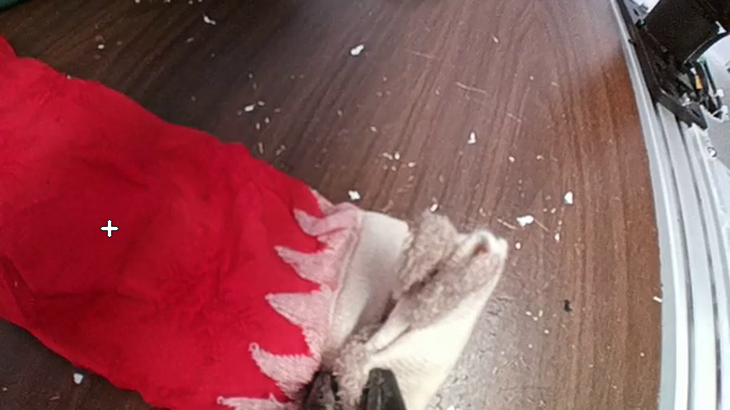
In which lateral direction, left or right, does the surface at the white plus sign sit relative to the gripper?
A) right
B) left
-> B)
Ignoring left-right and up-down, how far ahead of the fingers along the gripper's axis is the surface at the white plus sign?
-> 0.3 in
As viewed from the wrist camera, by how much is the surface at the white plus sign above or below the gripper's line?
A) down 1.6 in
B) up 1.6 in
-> B)
